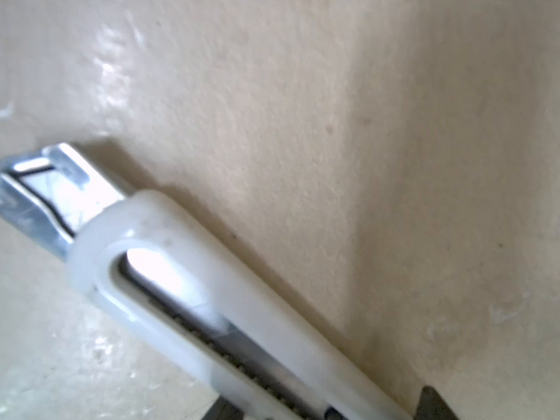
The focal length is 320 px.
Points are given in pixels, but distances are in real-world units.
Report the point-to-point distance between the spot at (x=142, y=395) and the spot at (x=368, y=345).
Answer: 64 mm.
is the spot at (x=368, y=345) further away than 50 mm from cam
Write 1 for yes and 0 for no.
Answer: 1
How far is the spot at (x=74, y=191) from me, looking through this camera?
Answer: 75 mm.
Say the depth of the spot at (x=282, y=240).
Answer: 83 mm.
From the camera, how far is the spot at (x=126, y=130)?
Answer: 76 mm.
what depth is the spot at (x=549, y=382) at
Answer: 100 mm.
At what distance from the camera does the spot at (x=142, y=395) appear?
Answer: 94 mm.
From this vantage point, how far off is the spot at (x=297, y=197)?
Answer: 80 mm.
